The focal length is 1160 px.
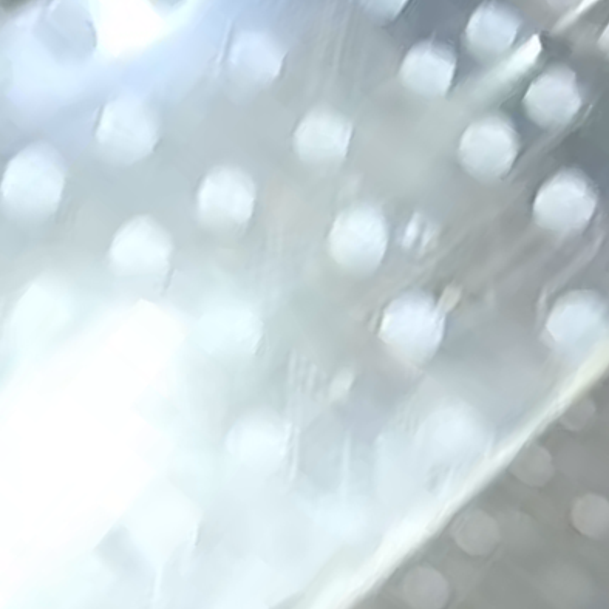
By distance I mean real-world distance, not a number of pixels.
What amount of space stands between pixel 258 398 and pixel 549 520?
0.409 feet

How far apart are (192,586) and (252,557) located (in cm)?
1.0

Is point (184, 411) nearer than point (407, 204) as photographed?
Yes

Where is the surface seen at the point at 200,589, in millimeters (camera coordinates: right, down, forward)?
(-16, 43, 176)

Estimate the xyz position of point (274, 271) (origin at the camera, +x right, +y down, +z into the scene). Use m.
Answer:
(-0.005, -0.006, 0.200)

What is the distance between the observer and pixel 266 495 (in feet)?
0.60

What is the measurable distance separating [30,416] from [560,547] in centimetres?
15.4

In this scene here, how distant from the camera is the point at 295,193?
20.4cm

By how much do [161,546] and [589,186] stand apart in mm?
105

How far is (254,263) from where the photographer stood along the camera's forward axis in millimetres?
199

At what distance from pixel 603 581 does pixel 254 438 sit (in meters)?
0.13

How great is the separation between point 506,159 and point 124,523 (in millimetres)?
101

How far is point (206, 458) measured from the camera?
184 mm

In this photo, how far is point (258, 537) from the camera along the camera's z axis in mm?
180

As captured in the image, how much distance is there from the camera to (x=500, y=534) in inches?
11.23

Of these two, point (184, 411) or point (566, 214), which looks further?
point (566, 214)

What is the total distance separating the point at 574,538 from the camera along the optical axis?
0.943 ft

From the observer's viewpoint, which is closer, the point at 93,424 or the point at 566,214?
the point at 93,424

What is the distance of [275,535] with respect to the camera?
18.1cm

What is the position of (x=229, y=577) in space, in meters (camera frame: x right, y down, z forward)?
(-0.011, 0.041, 0.177)

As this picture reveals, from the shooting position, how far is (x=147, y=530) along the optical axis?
0.584 ft
